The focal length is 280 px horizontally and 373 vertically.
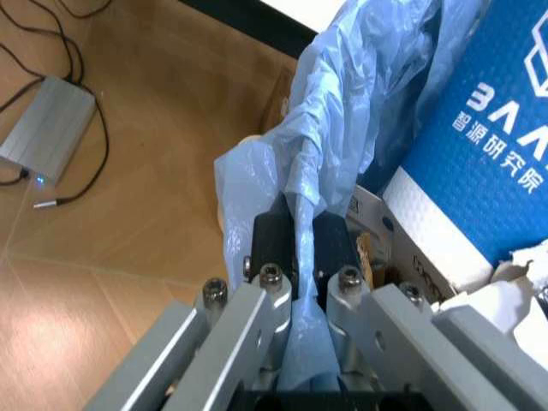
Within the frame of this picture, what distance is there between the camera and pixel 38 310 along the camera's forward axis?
0.706 meters

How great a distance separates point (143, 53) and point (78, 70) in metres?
0.230

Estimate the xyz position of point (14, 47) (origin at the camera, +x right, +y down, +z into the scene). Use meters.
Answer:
(-0.815, -0.375, 0.874)

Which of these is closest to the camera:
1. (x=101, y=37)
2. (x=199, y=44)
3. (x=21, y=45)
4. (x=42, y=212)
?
(x=42, y=212)

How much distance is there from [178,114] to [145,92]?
128 mm

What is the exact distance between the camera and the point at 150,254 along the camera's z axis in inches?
33.96

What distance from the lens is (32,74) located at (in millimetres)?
872

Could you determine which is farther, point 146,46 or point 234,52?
point 234,52

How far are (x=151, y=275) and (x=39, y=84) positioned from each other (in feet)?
1.898

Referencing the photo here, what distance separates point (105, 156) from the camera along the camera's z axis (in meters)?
0.893

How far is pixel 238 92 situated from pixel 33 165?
29.20 inches

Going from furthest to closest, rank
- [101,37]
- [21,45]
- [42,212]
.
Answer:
[101,37], [21,45], [42,212]

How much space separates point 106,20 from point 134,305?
0.810m

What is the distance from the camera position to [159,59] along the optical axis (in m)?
1.094

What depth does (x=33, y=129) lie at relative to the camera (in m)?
0.789

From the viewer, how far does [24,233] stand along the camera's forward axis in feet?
2.431

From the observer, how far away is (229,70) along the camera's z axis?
1.238 meters

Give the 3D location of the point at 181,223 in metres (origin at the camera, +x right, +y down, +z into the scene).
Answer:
(-0.304, 0.041, 0.935)

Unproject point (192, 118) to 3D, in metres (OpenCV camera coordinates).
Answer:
(-0.310, -0.255, 1.078)

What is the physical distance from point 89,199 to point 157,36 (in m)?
0.586

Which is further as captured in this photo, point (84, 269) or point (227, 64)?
point (227, 64)

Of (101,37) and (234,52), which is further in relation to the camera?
(234,52)

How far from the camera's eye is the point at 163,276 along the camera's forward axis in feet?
2.817
